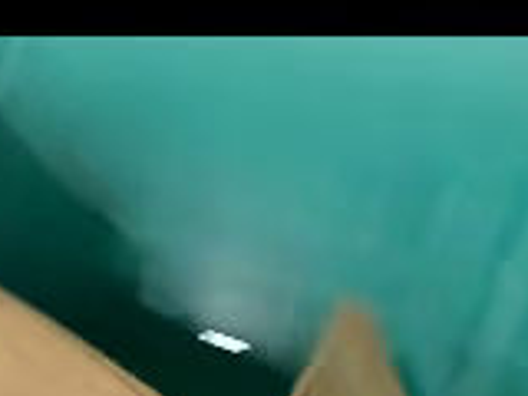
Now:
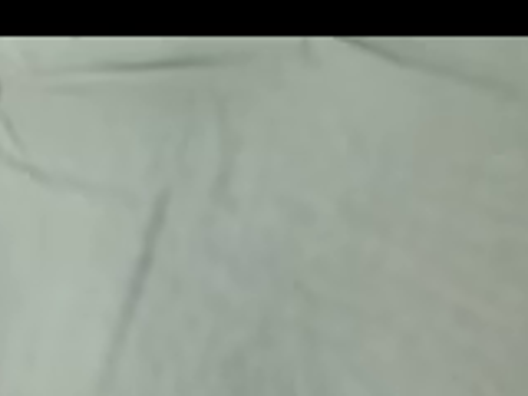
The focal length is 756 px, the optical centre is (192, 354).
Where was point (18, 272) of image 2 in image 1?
out of view
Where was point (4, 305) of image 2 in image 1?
out of view
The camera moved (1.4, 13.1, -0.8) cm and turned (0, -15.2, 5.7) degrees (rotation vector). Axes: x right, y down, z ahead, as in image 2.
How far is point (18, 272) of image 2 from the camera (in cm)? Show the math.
Same point in image 1: out of view, so can't triangulate
Estimated depth: about 55.4 cm
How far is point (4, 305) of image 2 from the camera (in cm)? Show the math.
Same point in image 1: out of view, so can't triangulate
Estimated depth: about 56.1 cm
